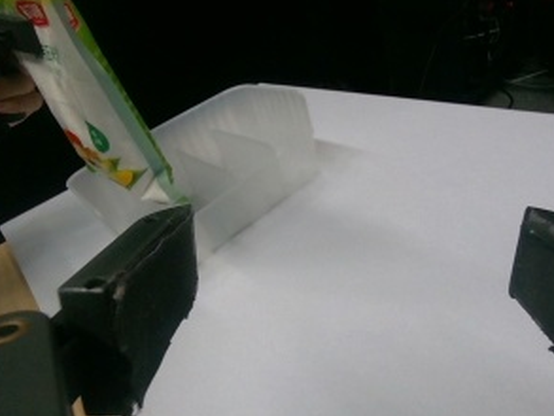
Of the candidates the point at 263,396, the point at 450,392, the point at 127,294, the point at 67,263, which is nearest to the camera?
the point at 127,294

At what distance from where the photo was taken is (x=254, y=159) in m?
0.46

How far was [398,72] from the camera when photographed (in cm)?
172.9

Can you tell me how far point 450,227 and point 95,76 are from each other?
0.30m

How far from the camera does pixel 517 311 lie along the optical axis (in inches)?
10.07

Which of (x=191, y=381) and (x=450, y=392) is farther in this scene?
(x=191, y=381)

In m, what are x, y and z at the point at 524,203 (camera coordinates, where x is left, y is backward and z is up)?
(-0.210, -0.330, 0.004)

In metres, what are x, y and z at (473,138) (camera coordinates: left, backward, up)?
(-0.215, -0.432, 0.076)

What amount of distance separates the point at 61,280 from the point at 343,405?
35.4 centimetres

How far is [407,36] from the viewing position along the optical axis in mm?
1630

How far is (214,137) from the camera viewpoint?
20.03 inches

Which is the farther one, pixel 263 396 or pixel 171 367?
pixel 171 367

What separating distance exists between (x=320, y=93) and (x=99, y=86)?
42.5cm

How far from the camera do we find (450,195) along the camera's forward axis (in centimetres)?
36.9

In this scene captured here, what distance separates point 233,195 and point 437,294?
0.21 m

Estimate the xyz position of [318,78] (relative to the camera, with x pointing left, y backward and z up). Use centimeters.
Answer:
(-18.0, -174.1, 55.0)

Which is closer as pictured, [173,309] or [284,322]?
[173,309]

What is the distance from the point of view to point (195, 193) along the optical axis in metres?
0.50

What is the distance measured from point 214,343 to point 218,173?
17.0cm

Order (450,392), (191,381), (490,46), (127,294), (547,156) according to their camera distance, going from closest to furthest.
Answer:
1. (127,294)
2. (450,392)
3. (191,381)
4. (547,156)
5. (490,46)

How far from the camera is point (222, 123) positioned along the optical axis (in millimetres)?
517

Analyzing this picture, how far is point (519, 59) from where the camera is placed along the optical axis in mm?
1906

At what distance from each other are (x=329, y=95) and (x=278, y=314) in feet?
1.45
